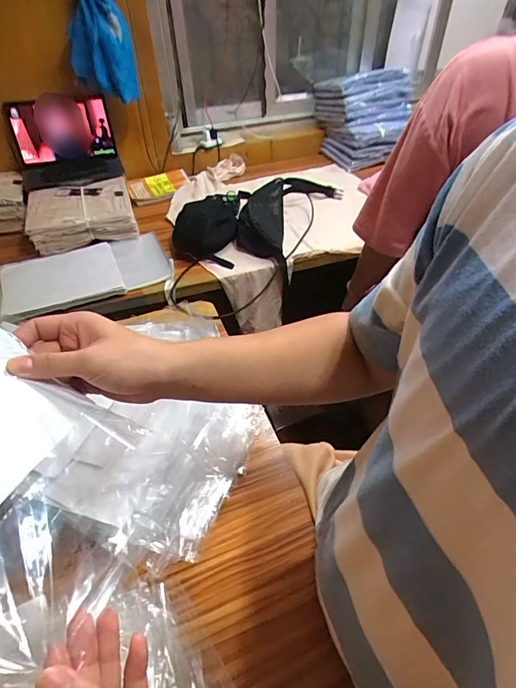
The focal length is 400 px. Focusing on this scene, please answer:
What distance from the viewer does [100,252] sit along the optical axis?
1.021 m

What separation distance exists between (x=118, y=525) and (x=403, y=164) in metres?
0.675

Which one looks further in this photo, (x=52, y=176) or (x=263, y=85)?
(x=263, y=85)

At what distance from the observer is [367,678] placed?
1.128ft

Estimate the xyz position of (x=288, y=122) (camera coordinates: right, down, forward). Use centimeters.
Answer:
(11.1, -79.7, 144.6)

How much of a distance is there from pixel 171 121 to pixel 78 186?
15.74 inches

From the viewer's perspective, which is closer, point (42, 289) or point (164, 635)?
point (164, 635)

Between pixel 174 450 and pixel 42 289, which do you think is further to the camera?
pixel 42 289

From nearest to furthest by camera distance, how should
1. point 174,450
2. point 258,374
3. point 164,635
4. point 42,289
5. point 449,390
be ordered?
point 449,390, point 258,374, point 164,635, point 174,450, point 42,289

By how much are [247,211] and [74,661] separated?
0.973 m

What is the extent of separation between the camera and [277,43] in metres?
1.253

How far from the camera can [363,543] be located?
32.8 centimetres

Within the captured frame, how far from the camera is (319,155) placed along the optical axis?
4.870 feet

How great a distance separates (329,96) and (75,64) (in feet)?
3.049

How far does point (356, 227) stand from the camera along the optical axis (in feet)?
2.587

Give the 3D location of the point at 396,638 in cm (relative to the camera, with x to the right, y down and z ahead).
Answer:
(10.5, 22.2, 30.2)

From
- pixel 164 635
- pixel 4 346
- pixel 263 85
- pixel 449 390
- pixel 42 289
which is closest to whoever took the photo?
pixel 449 390

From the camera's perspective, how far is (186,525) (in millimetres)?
509

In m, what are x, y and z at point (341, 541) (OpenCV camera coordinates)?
(0.074, 0.175, 0.355)

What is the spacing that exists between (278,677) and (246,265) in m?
0.780

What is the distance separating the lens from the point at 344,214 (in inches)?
44.28

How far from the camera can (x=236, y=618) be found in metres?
0.467

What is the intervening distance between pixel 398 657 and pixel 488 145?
374 mm
